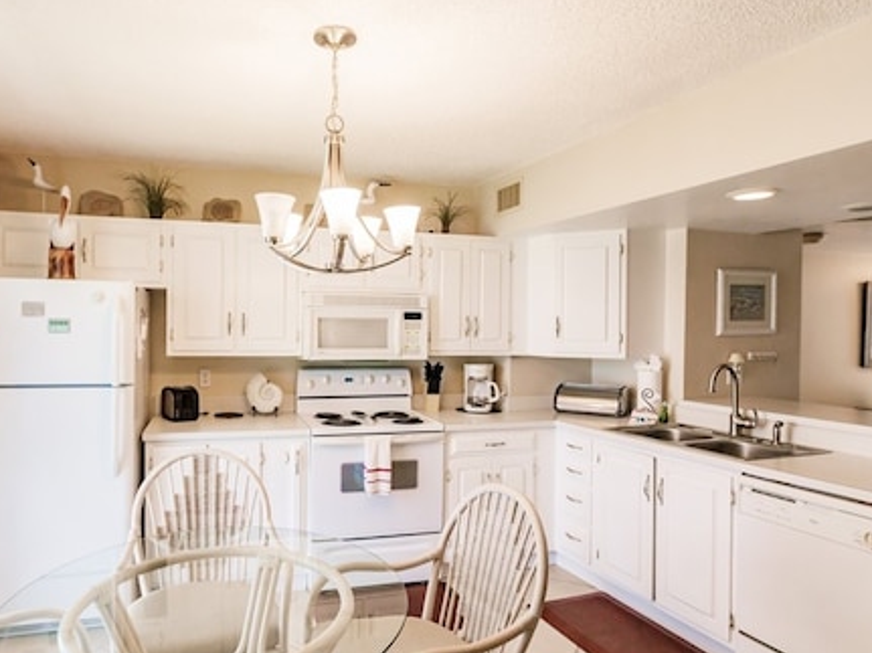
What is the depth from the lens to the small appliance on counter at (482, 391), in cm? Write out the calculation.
Edge pixels: (482, 363), (482, 413)
Physical size across the view ≈ 35.2 cm
Size in pixels = 413 − 363 = 50 px
Focal length ≈ 570 px
Depth = focal length × physical size ÷ size in pixels = 570 × 35.2 ÷ 50 = 401.3 cm
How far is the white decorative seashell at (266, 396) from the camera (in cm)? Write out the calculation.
Edge pixels: (262, 373), (262, 415)
Physical size across the view ≈ 26.7 cm
Size in pixels = 415 − 373 = 42 px
Depth = focal length × physical size ÷ size in pixels = 570 × 26.7 ÷ 42 = 362.4 cm
